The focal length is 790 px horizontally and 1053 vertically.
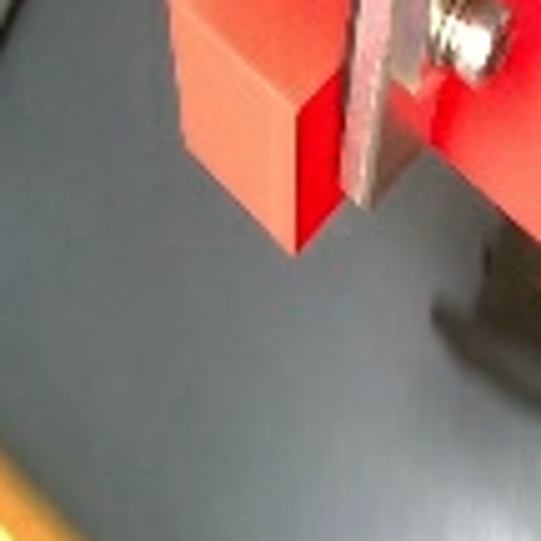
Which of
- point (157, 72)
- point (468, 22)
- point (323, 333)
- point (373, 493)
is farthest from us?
point (157, 72)

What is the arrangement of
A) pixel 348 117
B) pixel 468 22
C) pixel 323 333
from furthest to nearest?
1. pixel 323 333
2. pixel 348 117
3. pixel 468 22

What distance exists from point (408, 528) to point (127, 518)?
0.117 metres

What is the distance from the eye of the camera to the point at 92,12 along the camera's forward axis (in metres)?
0.394

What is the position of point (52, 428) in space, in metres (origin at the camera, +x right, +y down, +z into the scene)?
(-0.097, 0.053, 0.349)

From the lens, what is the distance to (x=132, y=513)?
324 mm

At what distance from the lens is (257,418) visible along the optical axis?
311mm

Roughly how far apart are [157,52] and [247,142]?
240 mm

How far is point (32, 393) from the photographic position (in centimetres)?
35.7

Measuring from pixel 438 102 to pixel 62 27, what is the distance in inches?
11.48

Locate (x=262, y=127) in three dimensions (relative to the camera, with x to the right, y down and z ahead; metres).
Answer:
(-0.001, -0.019, 0.139)

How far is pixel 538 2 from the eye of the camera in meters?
0.139

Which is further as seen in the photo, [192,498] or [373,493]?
[192,498]

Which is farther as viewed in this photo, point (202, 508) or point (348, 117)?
point (202, 508)

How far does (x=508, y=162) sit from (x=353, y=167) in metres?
0.031

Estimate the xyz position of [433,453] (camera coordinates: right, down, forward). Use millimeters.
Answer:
(58, 49, 281)

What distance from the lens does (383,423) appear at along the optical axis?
291 mm

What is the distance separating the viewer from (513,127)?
0.144 meters

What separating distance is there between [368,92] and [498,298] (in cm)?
16.3

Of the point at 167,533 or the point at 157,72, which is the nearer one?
the point at 167,533

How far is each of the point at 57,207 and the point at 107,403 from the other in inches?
3.19

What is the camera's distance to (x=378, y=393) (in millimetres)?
294

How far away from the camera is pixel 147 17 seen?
0.379 meters
